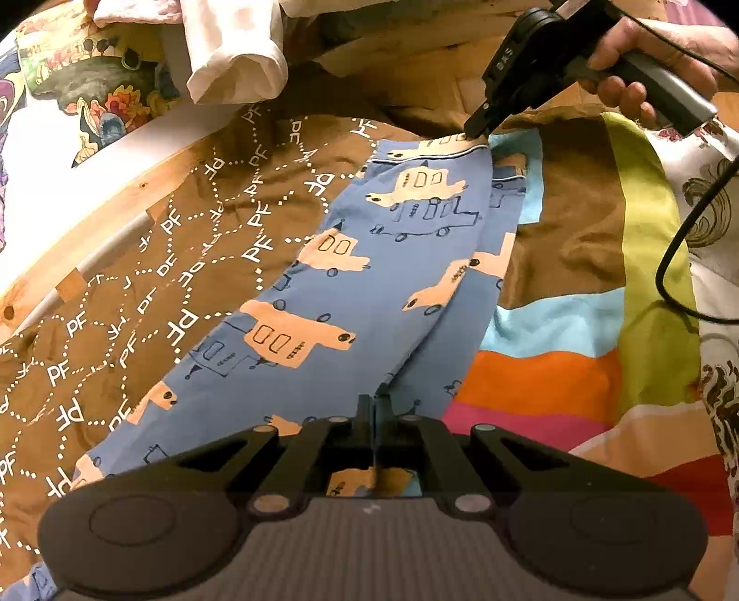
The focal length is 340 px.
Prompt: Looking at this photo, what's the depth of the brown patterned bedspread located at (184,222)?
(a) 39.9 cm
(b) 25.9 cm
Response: a

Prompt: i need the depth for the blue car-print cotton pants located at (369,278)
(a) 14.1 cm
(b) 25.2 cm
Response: b

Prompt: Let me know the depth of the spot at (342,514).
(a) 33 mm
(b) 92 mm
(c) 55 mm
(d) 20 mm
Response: c

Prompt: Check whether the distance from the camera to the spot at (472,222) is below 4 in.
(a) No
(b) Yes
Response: a

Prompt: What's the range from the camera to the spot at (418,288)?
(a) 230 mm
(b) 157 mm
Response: a

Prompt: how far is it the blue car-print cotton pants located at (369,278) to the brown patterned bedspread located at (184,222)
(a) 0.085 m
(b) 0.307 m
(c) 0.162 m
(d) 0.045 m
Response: b

